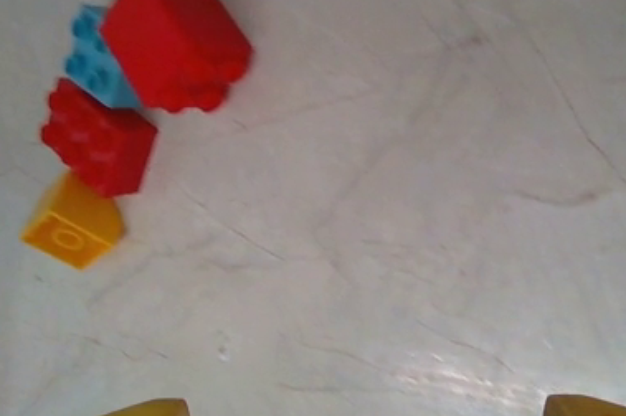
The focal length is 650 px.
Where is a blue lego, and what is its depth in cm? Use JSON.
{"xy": [91, 66], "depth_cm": 26.0}
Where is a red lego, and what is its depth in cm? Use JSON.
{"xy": [169, 30], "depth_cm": 21.3}
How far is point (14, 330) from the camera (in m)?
0.362
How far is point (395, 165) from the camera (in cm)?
20.7
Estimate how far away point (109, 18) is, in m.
0.230
